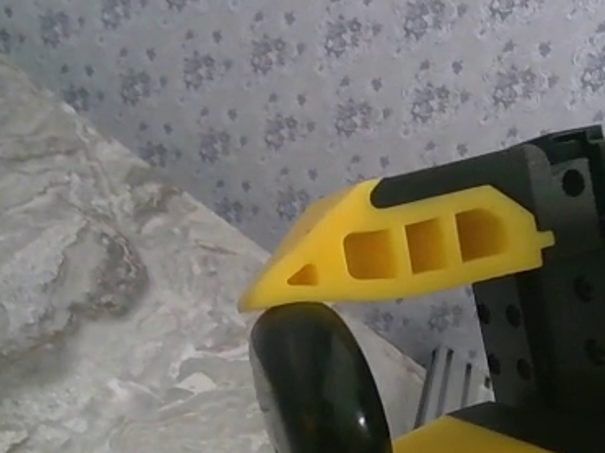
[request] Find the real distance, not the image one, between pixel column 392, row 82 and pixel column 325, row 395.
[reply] 61 centimeters.
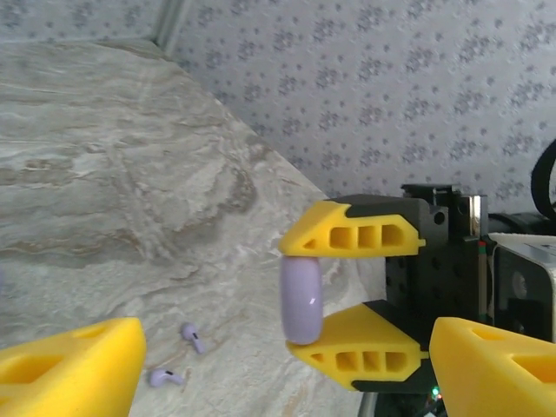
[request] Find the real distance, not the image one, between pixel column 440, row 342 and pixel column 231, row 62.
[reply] 77 centimeters.
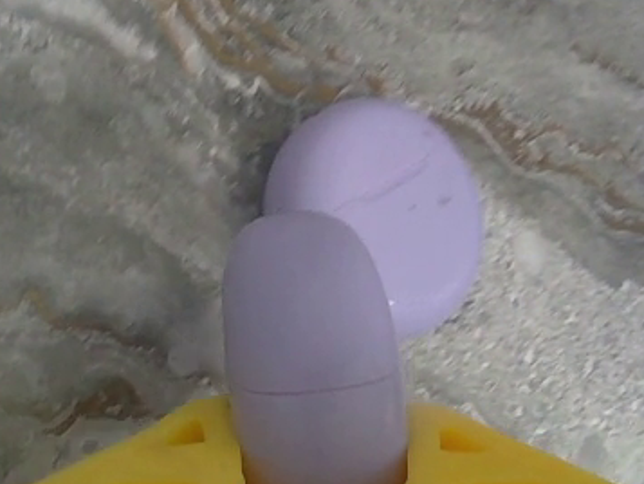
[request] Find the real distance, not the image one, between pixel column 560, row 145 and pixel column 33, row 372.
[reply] 15 centimeters.
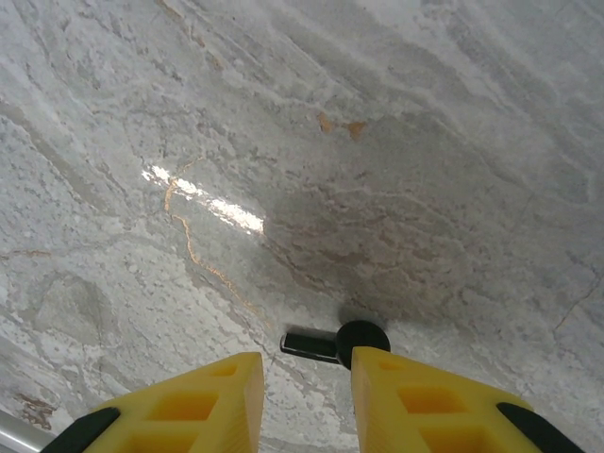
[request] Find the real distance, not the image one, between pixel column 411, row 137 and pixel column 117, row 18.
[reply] 8 centimeters.
